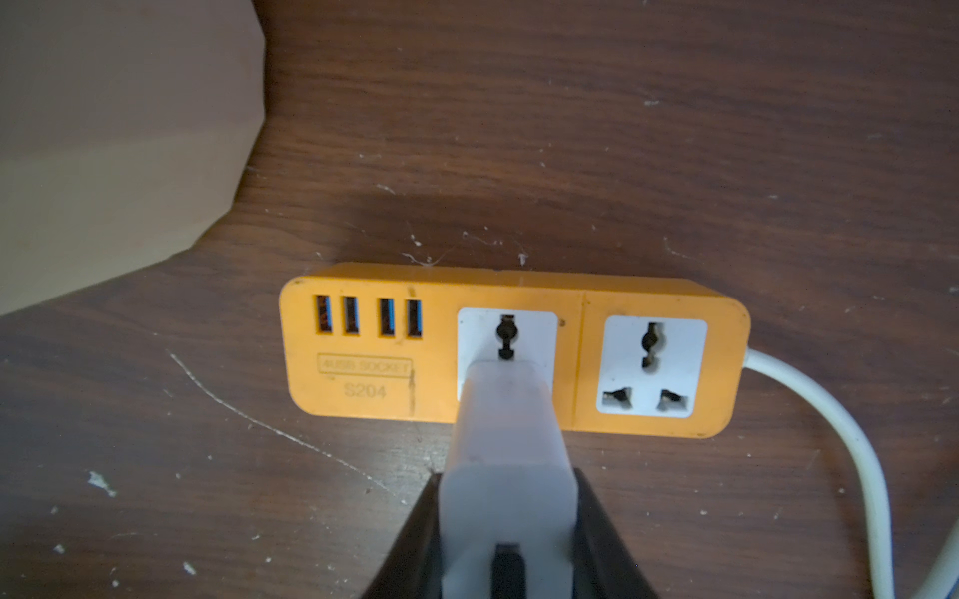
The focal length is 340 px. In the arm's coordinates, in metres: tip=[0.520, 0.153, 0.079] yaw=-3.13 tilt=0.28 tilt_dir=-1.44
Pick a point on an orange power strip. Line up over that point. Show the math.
Orange power strip: at (373, 383)
Where the gripper would land: (497, 493)
Gap right in the picture ~ -0.045 m
Gap up in the picture ~ 0.019 m
Picture right, in the arm's axes = (cos(yaw), sin(yaw)) = (cos(-3.13), sin(-3.13)) = (-1.000, -0.012)
Picture up, in the arm's axes = (-sin(yaw), cos(yaw)) = (0.012, -1.000)
Move = gap right * picture right + gap up * picture up = -0.045 * (-1.000, -0.012) + 0.019 * (0.012, -1.000) = (0.045, -0.018) m
Target = tip + move = (0.520, 0.153) + (0.045, -0.018) = (0.565, 0.135) m
Length of the move = sqrt(0.045**2 + (-0.018)**2) = 0.048 m
Lined up already (within 0.02 m)? 0.048 >= 0.02, so no
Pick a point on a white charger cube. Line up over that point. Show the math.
White charger cube: at (506, 441)
Where the gripper would land: (497, 493)
Gap right in the picture ~ 0.002 m
Gap up in the picture ~ 0.026 m
Picture right, in the arm's axes = (cos(yaw), sin(yaw)) = (cos(-3.13), sin(-3.13)) = (-1.000, -0.012)
Picture up, in the arm's axes = (-sin(yaw), cos(yaw)) = (0.012, -1.000)
Move = gap right * picture right + gap up * picture up = 0.002 * (-1.000, -0.012) + 0.026 * (0.012, -1.000) = (-0.002, -0.026) m
Target = tip + move = (0.520, 0.153) + (-0.002, -0.026) = (0.518, 0.127) m
Length of the move = sqrt((-0.002)**2 + (-0.026)**2) = 0.026 m
Lined up already (within 0.02 m)? 0.026 >= 0.02, so no
